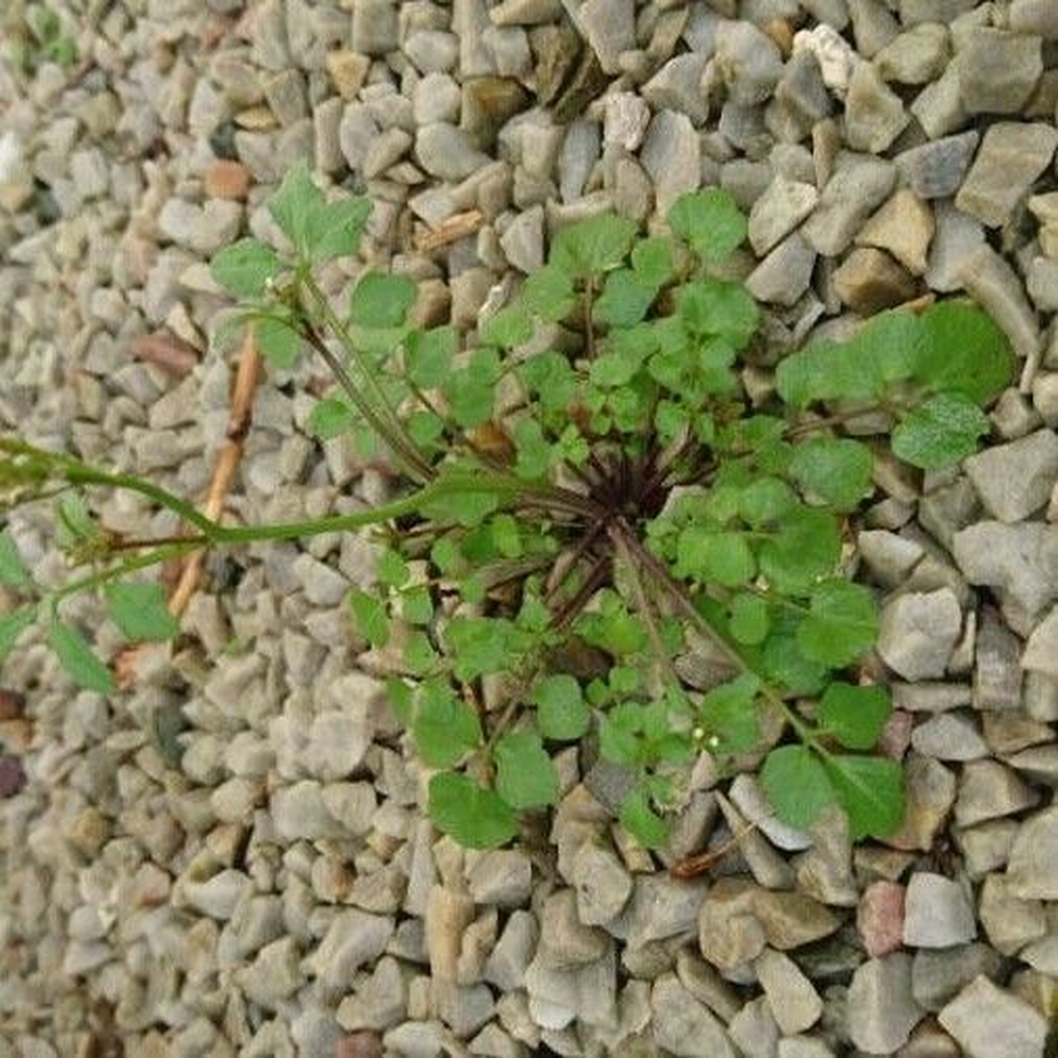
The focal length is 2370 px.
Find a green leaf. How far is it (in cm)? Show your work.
Pixel: (962, 352)
Endpoints: (925, 312), (1000, 392)
Apparent size = sqrt((1000 - 925)^2 + (392 - 312)^2) = 110 px
Actual size ≈ 2.0 cm
Distance = focal length * actual size / apparent size = 2370 * 2.0 / 110 = 43.1 cm
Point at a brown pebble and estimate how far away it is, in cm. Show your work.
Pixel: (166, 352)
Endpoints: (134, 341), (197, 362)
Apparent size = sqrt((197 - 134)^2 + (362 - 341)^2) = 66 px
Actual size ≈ 1.6 cm
Distance = focal length * actual size / apparent size = 2370 * 1.6 / 66 = 57.5 cm
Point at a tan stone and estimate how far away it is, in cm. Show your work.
Pixel: (902, 231)
Endpoints: (887, 201), (923, 274)
Apparent size = sqrt((923 - 887)^2 + (274 - 201)^2) = 81 px
Actual size ≈ 1.5 cm
Distance = focal length * actual size / apparent size = 2370 * 1.5 / 81 = 43.9 cm
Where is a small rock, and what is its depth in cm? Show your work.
Pixel: (672, 157)
Endpoints: (668, 208), (670, 111)
Apparent size = sqrt((670 - 668)^2 + (208 - 111)^2) = 97 px
Actual size ≈ 1.9 cm
Distance = focal length * actual size / apparent size = 2370 * 1.9 / 97 = 46.4 cm
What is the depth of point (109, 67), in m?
0.60
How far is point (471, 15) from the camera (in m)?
0.51
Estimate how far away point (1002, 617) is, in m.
0.43
